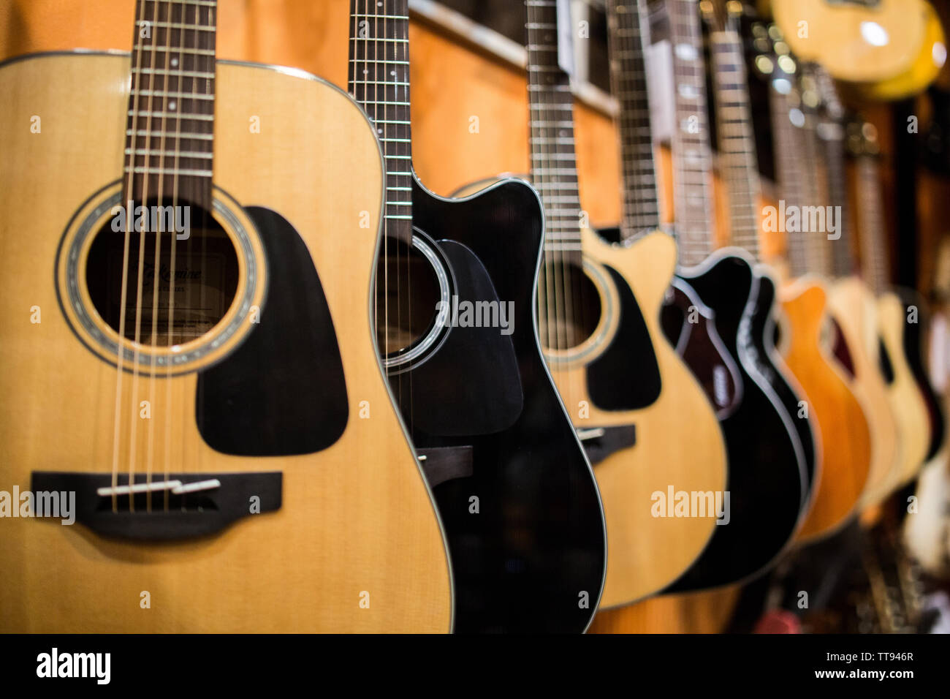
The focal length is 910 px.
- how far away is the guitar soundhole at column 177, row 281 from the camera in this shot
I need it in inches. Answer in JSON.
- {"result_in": 24.2}
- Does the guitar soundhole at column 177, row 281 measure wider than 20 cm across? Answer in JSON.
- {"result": false}
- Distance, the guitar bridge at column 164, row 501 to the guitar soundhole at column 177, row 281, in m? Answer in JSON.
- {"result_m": 0.147}
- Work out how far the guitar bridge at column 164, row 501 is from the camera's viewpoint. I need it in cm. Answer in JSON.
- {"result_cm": 58.4}
